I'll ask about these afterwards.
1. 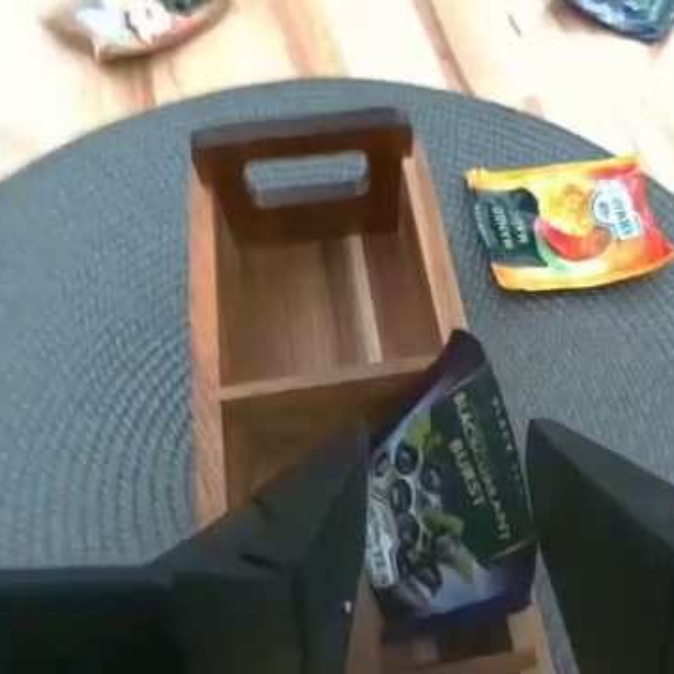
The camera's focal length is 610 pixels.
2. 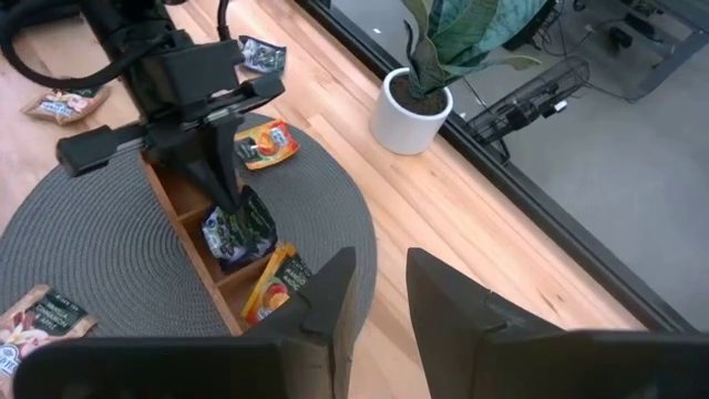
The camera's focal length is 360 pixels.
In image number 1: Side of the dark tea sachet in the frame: right.
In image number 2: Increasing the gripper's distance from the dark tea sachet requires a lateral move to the right.
